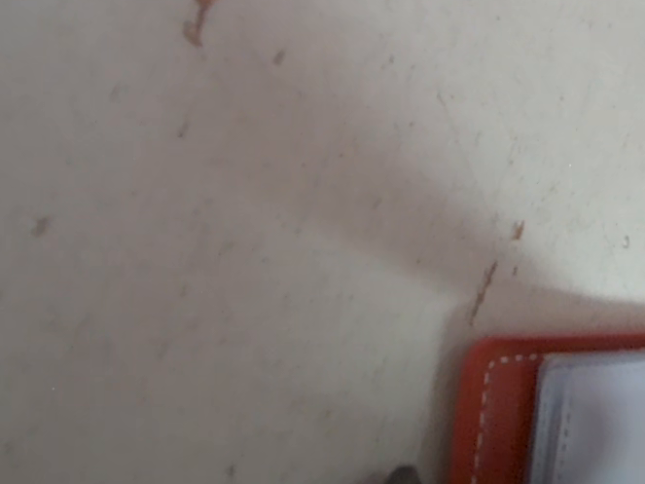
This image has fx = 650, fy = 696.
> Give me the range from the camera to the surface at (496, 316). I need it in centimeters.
10.6 cm.
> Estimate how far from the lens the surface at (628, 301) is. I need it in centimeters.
11.5 cm.
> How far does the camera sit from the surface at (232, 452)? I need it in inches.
3.8 in.
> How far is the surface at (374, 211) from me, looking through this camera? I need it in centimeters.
9.7 cm.
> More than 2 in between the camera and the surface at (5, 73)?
Yes.
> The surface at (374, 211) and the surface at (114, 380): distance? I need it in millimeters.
35 mm.
